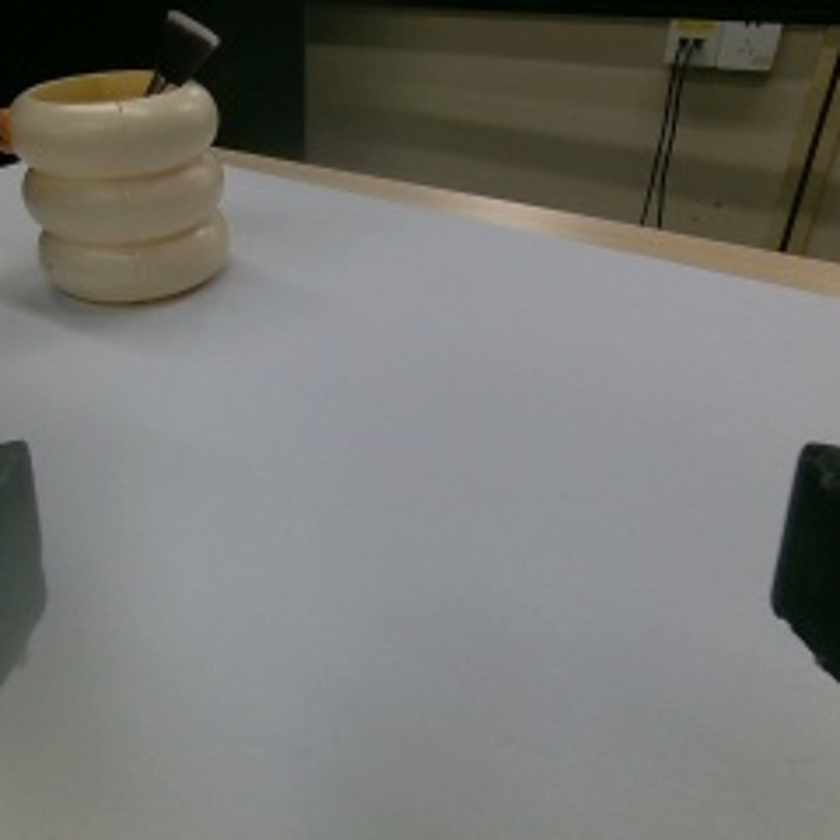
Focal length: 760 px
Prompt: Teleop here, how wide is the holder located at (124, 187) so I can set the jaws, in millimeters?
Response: About 98 mm

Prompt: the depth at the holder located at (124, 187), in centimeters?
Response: About 35.7 cm

